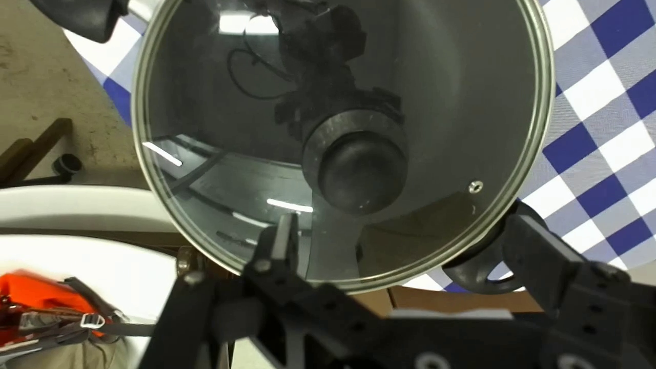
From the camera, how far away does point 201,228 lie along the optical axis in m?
0.263

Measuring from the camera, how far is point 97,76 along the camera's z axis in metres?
0.302

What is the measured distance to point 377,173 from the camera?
18.9cm

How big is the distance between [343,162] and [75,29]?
6.04 inches

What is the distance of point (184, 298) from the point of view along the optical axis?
3.92 inches

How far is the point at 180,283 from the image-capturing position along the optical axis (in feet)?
0.346

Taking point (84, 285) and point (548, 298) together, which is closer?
point (548, 298)

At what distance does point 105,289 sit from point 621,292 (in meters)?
0.691

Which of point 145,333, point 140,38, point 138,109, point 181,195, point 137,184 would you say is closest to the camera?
point 138,109

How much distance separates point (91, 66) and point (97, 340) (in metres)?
0.515

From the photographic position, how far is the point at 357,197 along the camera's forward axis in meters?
0.194

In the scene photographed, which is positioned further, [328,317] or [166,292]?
[166,292]

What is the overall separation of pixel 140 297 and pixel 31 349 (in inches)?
6.37

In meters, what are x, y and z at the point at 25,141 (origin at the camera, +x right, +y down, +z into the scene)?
(-0.711, -0.105, 0.882)

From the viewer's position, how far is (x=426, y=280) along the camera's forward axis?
45.5 cm

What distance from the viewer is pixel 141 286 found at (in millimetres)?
609

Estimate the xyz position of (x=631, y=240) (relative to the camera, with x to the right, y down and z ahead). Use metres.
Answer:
(0.354, 0.064, 0.441)
